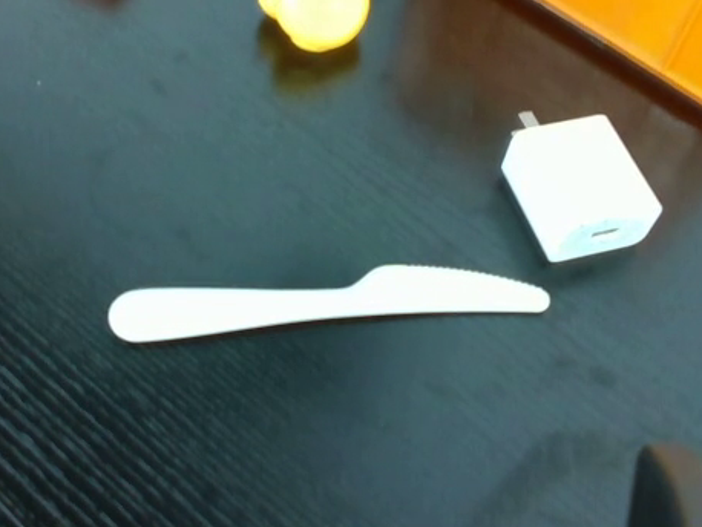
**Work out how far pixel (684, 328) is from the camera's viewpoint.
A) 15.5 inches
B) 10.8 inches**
A

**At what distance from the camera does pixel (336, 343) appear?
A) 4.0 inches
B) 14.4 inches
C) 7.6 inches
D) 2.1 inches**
B

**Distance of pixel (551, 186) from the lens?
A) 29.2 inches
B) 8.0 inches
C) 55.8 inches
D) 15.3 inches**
D

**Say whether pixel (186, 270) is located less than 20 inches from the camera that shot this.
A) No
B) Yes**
B

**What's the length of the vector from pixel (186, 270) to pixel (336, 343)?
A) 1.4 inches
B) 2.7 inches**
B

